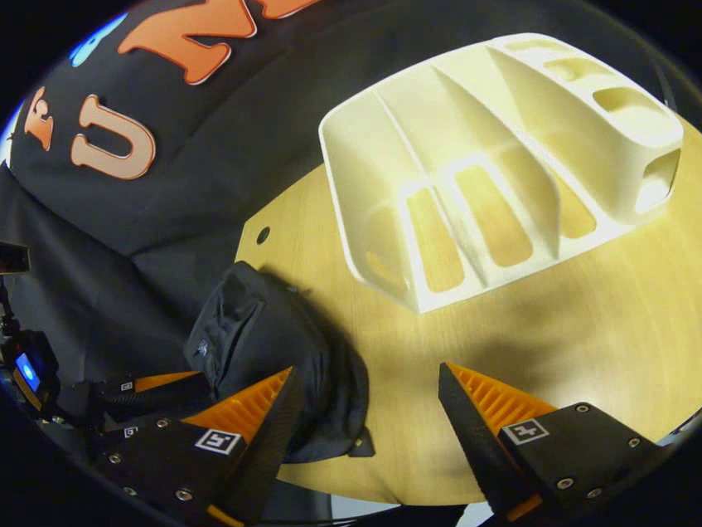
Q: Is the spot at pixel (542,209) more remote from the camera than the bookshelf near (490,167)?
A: No.
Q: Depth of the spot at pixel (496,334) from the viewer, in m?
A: 0.217 m.
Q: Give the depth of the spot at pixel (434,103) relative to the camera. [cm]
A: 26.4 cm.
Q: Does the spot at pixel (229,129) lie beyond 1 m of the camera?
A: No.
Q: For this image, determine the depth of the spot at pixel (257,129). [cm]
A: 49.6 cm.
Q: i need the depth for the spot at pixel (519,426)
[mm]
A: 63 mm.
